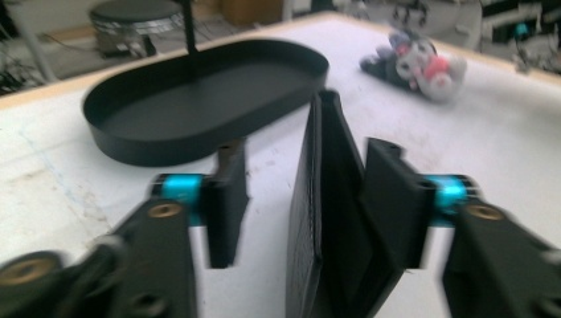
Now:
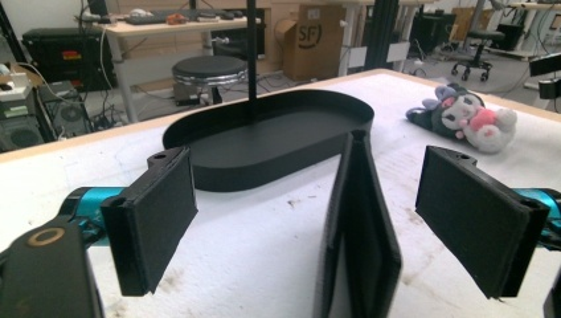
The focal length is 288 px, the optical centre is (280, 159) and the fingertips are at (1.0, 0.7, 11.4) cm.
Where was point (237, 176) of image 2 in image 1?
[183, 147]
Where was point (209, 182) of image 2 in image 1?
[149, 156]
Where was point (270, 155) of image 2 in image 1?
[220, 119]
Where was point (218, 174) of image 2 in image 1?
[160, 146]
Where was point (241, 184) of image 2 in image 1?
[188, 156]
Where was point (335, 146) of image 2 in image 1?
[290, 102]
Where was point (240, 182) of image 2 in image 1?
[186, 153]
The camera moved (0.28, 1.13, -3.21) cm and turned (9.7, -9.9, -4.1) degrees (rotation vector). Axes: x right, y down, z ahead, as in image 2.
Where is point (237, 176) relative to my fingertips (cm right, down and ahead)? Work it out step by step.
Same point in image 1: (183, 147)
Lens distortion: small
With the camera's turn undone = (183, 147) rotated by (-9.7, 9.9, 4.1) degrees = (235, 191)
Disparity in y = 191 - 176 = 15 px
Pixels from centre = 191 - 159 = 32 px
Depth = (focal length · move down - pixels from centre · move ahead) / disparity = (288 · 1.13 - 32 · (-3.21)) / 15 = (325.44 - (-102.72)) / 15 = 428.16 / 15 = 28.5 cm
Right of the camera = (x - centre x) · depth / focal length = (237 - 280) · 28.5 / 288 = -4.3 cm
Down from the camera = (y - centre y) · depth / focal length = (176 - 159) · 28.5 / 288 = 1.7 cm
Offset = (right, down, depth) - fingertips = (-4.3, 1.7, 28.5) - (1.0, 0.7, 11.4) = (-5.3, 1.0, 17.1) cm
Between the fingers? no
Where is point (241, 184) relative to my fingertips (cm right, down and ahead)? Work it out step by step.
Same point in image 1: (188, 156)
Lens distortion: small
With the camera's turn undone = (188, 156) rotated by (-9.7, 9.9, 4.1) degrees = (239, 200)
Disparity in y = 200 - 184 = 16 px
Pixels from centre = 200 - 159 = 41 px
Depth = (focal length · move down - pixels from centre · move ahead) / disparity = (288 · 1.13 - 41 · (-3.21)) / 16 = (325.44 - (-131.61)) / 16 = 457.05 / 16 = 28.6 cm
Right of the camera = (x - centre x) · depth / focal length = (241 - 280) · 28.6 / 288 = -3.9 cm
Down from the camera = (y - centre y) · depth / focal length = (184 - 159) · 28.6 / 288 = 2.5 cm
Offset = (right, down, depth) - fingertips = (-3.9, 2.5, 28.6) - (1.0, 0.7, 11.4) = (-4.9, 1.8, 17.2) cm
Between the fingers? no
